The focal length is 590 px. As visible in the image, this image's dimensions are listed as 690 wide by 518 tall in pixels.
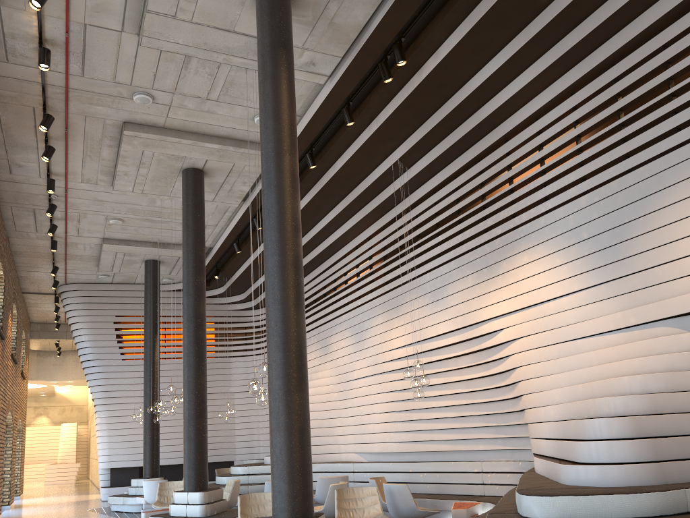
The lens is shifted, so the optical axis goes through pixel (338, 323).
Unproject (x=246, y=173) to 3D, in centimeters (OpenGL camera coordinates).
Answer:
(-161, 262, -1039)

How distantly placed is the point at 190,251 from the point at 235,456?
9.05 m

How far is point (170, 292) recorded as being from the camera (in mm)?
17680

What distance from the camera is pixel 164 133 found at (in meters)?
9.00

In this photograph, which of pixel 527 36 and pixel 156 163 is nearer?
pixel 527 36

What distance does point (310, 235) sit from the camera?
12630 millimetres

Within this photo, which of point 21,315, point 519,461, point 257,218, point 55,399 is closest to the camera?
point 519,461

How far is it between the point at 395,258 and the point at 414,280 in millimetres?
922

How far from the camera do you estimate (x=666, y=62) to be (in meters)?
5.89

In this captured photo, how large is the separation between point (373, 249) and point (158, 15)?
6.03 meters

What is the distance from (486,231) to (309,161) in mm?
3124

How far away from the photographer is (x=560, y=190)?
711 cm

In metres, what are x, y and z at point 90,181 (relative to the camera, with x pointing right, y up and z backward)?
(-4.45, 2.54, -10.68)

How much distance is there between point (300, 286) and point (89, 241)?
9.82m

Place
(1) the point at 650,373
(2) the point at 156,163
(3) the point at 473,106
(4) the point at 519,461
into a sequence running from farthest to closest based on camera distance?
(2) the point at 156,163
(4) the point at 519,461
(3) the point at 473,106
(1) the point at 650,373

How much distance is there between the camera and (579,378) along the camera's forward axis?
20.9 feet

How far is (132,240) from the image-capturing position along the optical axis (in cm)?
1380

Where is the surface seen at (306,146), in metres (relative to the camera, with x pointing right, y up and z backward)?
(-0.50, 2.80, -9.41)

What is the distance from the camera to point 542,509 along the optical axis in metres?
4.25

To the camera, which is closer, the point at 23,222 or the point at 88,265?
the point at 23,222

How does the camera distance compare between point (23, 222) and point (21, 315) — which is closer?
point (23, 222)

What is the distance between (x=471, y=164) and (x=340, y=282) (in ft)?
15.7

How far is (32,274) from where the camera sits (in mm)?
16008
